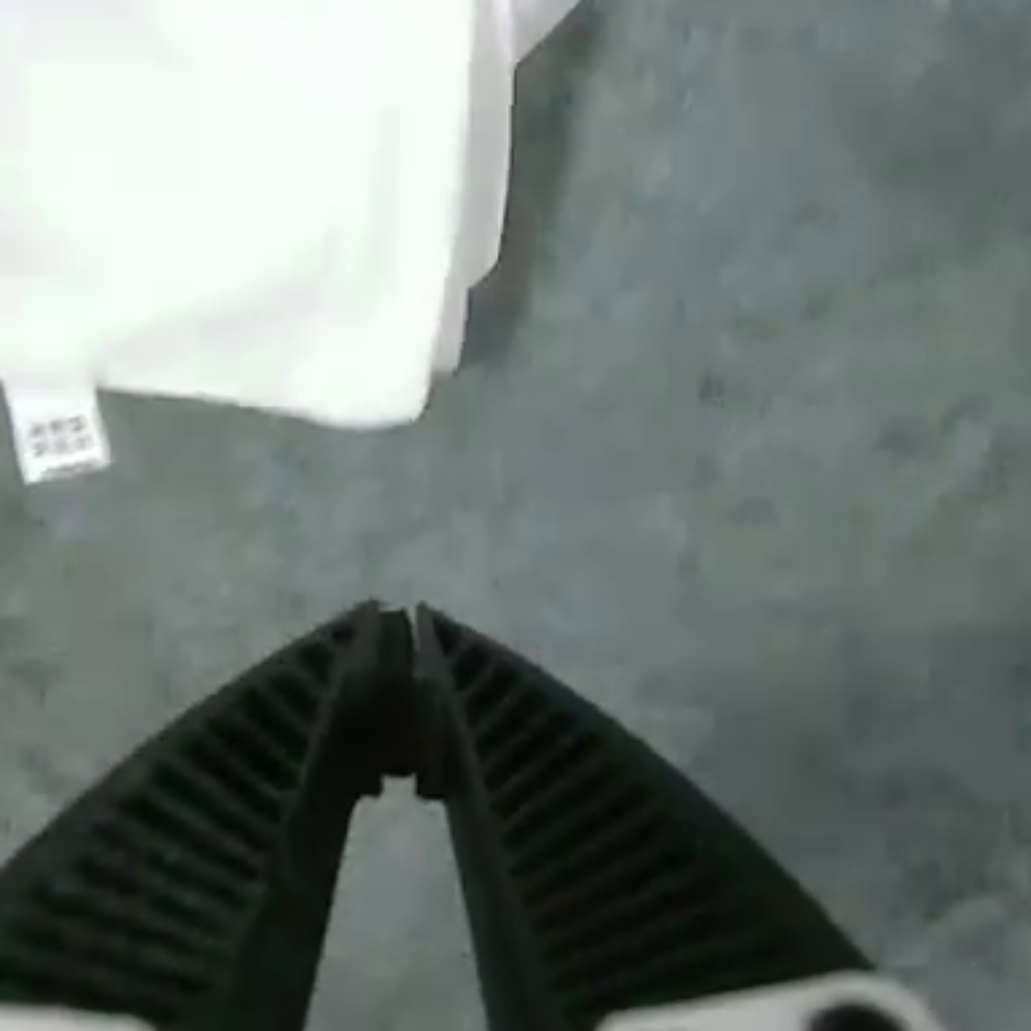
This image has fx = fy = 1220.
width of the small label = 1.7 centimeters.
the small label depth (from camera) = 22.5 centimeters.
